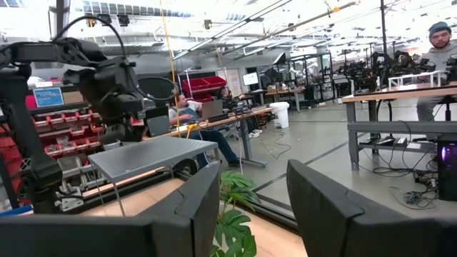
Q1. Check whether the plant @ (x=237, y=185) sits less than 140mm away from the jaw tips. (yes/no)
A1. No

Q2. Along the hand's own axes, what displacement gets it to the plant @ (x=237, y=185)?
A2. Right 1mm; down 151mm; forward 213mm

